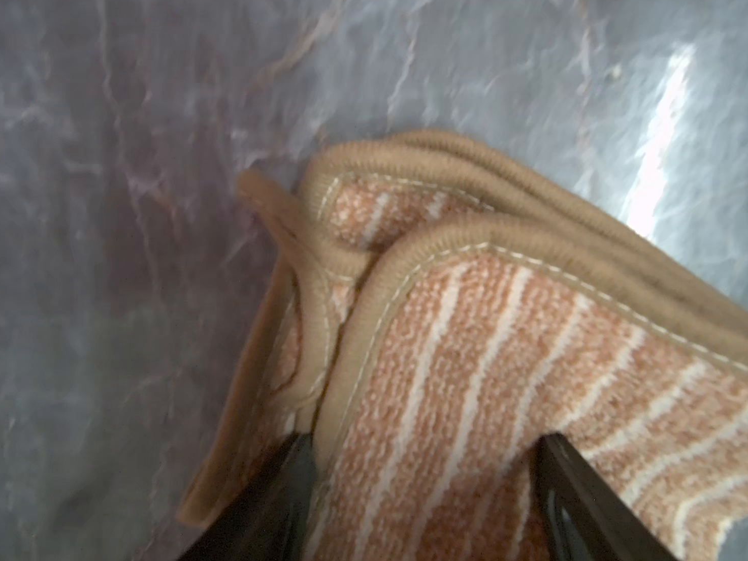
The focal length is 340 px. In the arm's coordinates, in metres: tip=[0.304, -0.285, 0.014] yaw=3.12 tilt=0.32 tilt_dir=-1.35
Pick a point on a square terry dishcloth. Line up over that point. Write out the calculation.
Square terry dishcloth: pixel (520, 348)
Going straight down, the gripper lands at: (424, 448)
Offset right in the image ≈ 0.024 m
Offset up in the image ≈ 0.031 m
Image right, in the arm's axes = (cos(yaw), sin(yaw)) = (cos(3.12), sin(3.12)) = (-1.000, 0.022)
Image up, in the arm's axes = (-sin(yaw), cos(yaw)) = (-0.022, -1.000)
Move = offset right × image right + offset up × image up = 0.024 × (-1.000, 0.022) + 0.031 × (-0.022, -1.000) = (-0.025, -0.030) m
Target = tip + move = (0.304, -0.285) + (-0.025, -0.030) = (0.279, -0.315) m
Distance to move = √((-0.025)² + (-0.030)²) = 0.039 m
Lined up before the move (within 0.02 m)? 0.039 ≥ 0.02, so no
